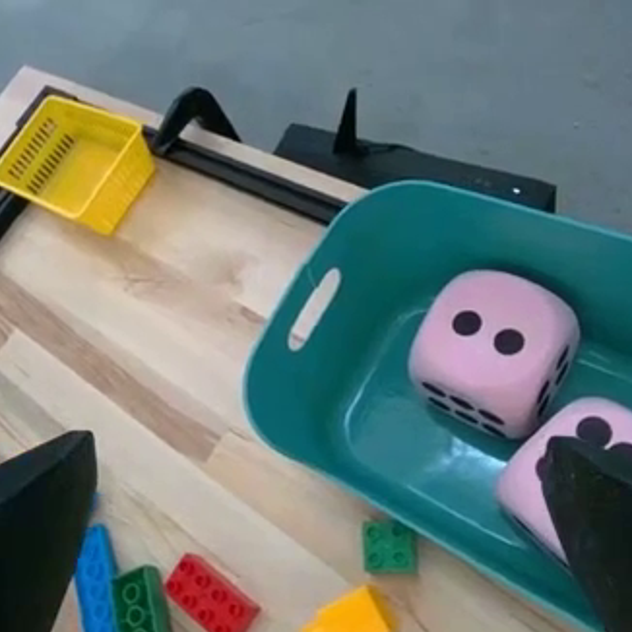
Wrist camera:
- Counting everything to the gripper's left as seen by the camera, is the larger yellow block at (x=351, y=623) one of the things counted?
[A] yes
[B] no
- [B]
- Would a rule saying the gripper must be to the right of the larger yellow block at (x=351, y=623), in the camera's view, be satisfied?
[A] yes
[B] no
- [B]
